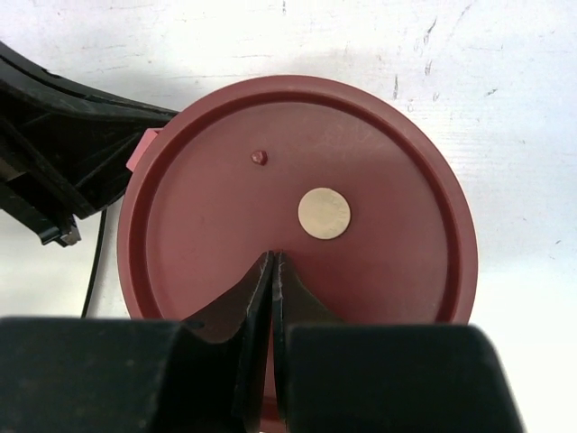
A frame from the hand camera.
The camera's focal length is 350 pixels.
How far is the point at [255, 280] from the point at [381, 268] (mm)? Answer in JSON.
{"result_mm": 55}
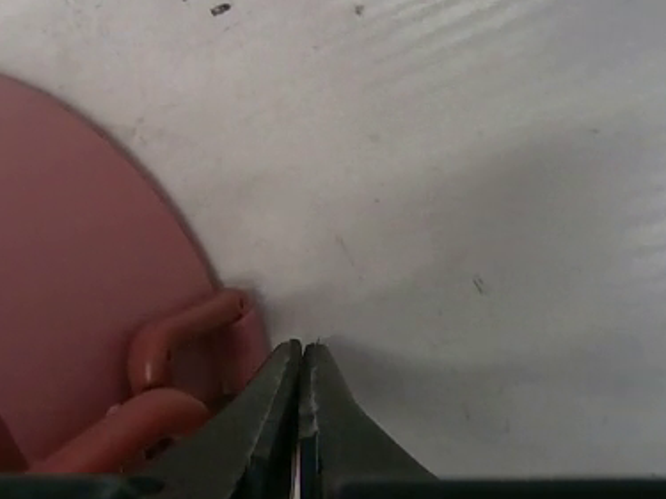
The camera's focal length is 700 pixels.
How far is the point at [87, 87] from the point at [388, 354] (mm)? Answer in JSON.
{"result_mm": 88}
